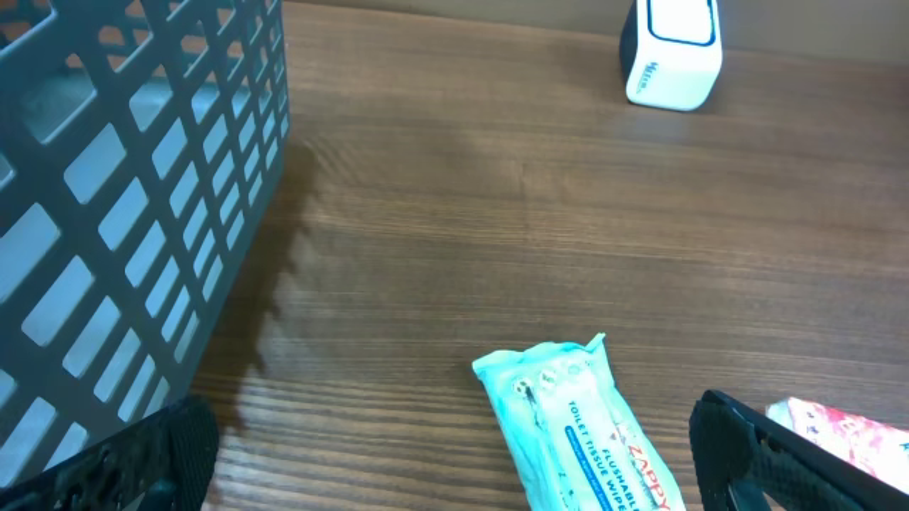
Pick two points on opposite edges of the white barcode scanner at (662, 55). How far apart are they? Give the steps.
Actual size ≈ 10.1 cm
Edges: (619, 55), (720, 55)
Size in pixels = 720 - 619 = 101 px
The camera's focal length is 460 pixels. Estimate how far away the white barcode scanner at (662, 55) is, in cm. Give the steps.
Depth = focal length * actual size / size in pixels = 460 * 10.1 / 101 = 46.0 cm
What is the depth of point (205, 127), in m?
0.206
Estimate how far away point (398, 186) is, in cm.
38.6
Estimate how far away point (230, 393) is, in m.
0.265
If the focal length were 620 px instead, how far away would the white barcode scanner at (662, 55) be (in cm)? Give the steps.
Depth = focal length * actual size / size in pixels = 620 * 10.1 / 101 = 62.0 cm
